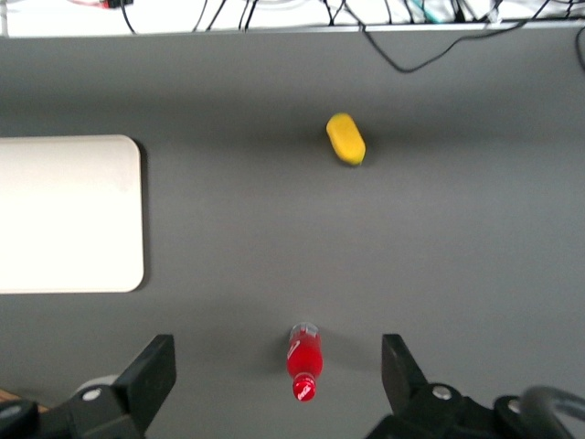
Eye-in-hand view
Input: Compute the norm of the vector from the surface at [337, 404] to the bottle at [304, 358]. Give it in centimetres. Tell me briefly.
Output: Looks like 19.7 centimeters.
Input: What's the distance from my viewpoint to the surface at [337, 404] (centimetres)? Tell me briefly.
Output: Around 61.0 centimeters.
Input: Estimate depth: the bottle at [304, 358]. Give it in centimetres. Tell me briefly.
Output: Depth: 47.9 centimeters.
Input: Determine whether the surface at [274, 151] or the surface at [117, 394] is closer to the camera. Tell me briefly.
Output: The surface at [117, 394] is closer to the camera.
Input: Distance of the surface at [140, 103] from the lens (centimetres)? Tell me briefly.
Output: Depth: 60.2 centimeters.
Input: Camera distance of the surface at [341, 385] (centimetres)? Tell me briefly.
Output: I'd say 60.9 centimeters.
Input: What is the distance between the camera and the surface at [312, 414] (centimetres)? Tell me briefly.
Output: I'd say 61.1 centimeters.
